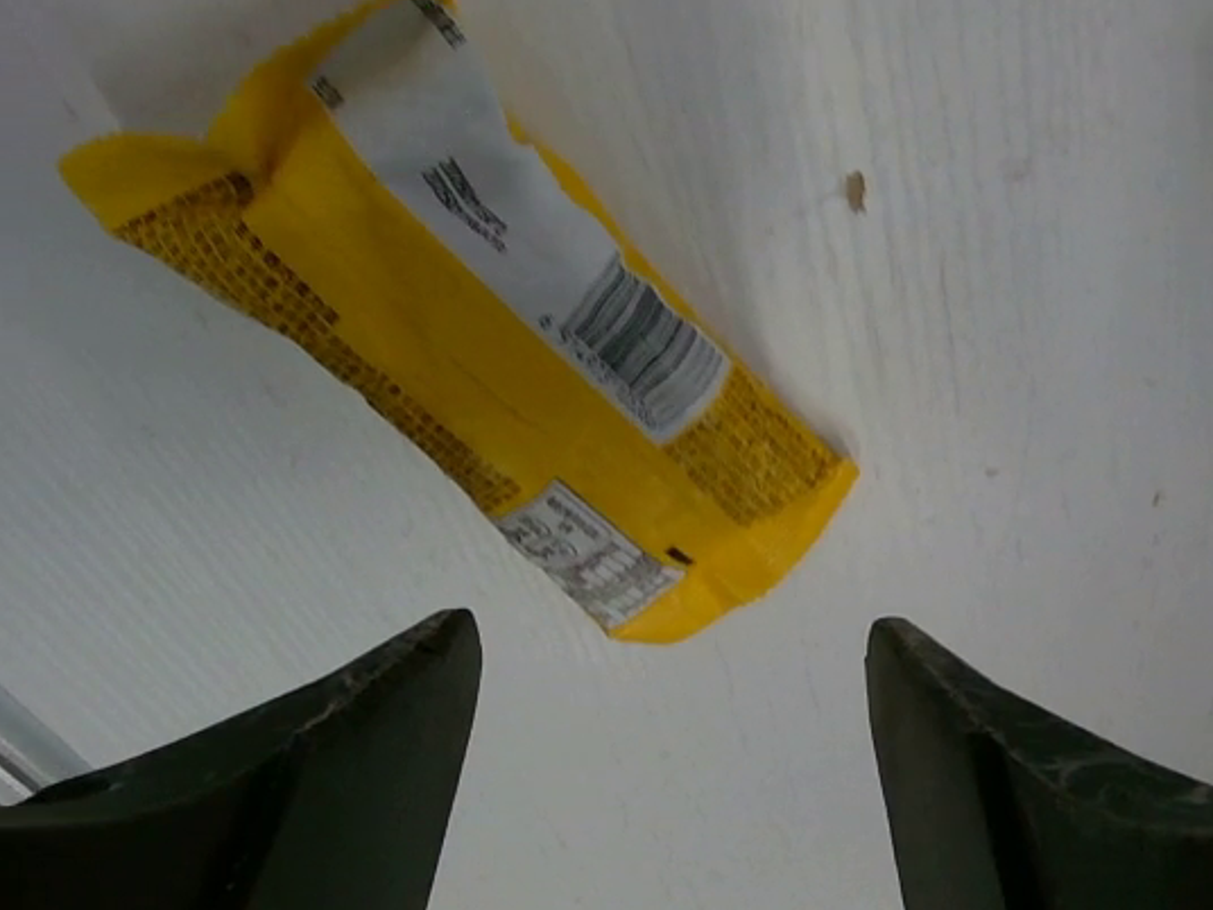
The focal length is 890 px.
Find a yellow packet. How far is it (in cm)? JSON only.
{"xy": [360, 204], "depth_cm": 12.5}
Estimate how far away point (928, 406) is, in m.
0.183
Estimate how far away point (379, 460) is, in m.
0.176
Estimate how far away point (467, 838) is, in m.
0.249
